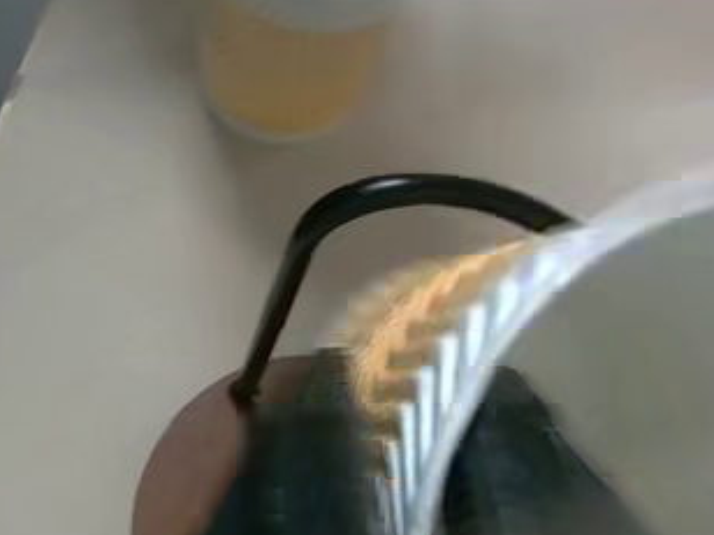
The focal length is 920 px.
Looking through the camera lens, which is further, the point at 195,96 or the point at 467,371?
the point at 195,96

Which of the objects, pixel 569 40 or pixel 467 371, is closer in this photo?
pixel 467 371

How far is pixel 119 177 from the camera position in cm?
29.5

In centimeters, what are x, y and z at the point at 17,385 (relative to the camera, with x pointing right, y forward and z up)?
(-9.7, 25.7, -3.4)

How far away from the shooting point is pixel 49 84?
30.4 centimetres

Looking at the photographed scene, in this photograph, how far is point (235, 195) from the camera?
302 mm

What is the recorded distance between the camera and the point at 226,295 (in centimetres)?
28.5

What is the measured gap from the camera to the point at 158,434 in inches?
10.25

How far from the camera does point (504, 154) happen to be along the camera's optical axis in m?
0.333

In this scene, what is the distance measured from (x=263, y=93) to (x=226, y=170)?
1.25 inches

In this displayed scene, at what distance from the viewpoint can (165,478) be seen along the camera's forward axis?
24.9cm

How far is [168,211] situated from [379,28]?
8.8cm

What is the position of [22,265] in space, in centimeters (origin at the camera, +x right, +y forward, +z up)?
(-10.2, 27.3, 0.1)

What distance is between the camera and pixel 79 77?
307 mm

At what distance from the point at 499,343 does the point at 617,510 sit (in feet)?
0.053

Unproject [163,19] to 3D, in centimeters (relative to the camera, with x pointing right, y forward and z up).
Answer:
(-6.9, 32.6, 8.8)

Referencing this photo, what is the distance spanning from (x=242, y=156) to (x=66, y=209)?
6.1cm

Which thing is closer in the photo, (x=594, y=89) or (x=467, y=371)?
(x=467, y=371)

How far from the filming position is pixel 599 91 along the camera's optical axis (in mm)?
358

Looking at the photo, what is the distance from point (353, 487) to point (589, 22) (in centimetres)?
34.2

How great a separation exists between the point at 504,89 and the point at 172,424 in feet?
0.585
